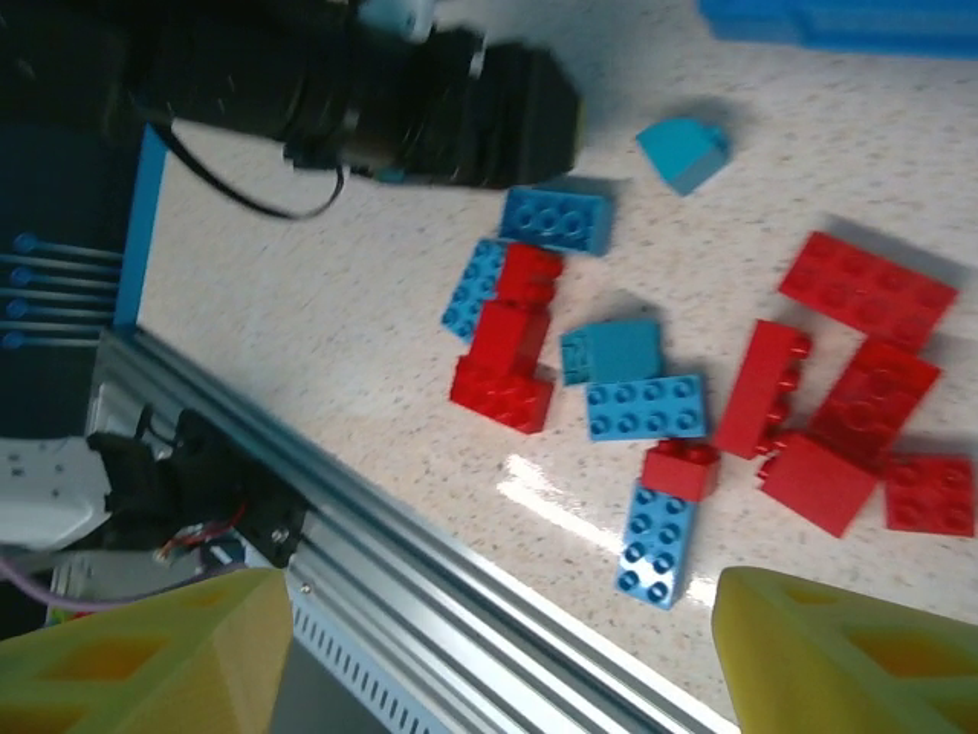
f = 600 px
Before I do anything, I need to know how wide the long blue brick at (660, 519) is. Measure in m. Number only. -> 0.032
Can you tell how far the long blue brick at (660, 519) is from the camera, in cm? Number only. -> 31.3
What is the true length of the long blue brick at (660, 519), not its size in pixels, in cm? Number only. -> 5.9
